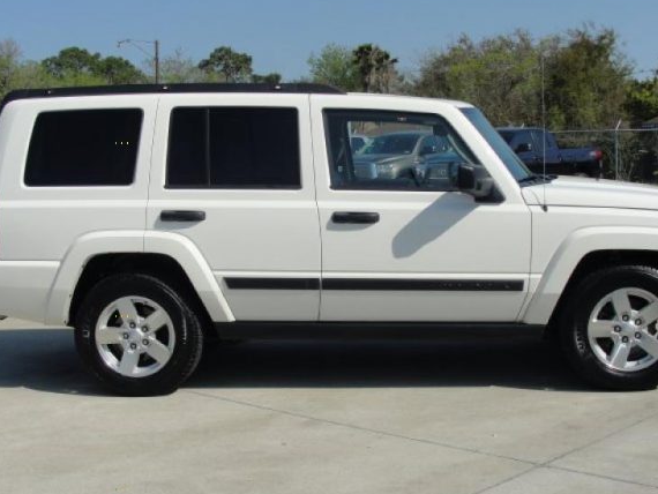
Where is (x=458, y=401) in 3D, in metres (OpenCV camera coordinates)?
(0.84, 1.00, 6.95)

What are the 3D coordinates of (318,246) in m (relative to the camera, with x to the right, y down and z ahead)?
(-0.07, 0.00, 7.01)

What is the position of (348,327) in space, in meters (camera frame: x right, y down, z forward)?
(0.13, 0.53, 7.13)

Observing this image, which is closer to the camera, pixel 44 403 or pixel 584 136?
pixel 44 403

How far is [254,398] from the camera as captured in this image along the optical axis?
23.5ft

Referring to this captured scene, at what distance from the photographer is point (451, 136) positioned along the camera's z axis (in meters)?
7.12

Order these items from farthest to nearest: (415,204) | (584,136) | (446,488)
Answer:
(584,136) → (415,204) → (446,488)

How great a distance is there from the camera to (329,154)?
7113mm

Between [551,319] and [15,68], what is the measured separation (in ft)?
148

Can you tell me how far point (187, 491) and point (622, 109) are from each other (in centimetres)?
3731

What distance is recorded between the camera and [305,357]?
8.46m

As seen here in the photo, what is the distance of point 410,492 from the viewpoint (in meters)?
5.21

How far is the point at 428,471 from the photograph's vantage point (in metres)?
5.52

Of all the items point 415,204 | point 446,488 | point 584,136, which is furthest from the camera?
point 584,136

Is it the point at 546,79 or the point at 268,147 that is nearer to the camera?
the point at 268,147

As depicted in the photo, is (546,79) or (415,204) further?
(546,79)

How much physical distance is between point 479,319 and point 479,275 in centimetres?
31

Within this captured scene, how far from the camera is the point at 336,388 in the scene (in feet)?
24.2

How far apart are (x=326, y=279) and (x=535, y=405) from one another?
61.6 inches

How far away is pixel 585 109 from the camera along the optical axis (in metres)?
36.0

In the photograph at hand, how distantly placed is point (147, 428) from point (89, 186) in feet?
5.79

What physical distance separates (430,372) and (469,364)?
15.7 inches

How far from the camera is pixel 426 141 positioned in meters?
7.33
